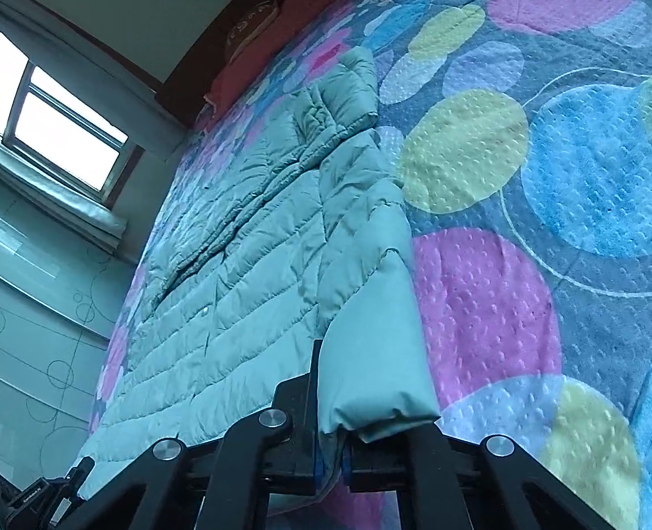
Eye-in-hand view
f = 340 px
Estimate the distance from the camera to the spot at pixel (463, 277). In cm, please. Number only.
16.0

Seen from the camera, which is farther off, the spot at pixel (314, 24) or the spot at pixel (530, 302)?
spot at pixel (314, 24)

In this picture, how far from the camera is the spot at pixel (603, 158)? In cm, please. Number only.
12.1

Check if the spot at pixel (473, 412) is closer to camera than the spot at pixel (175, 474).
No

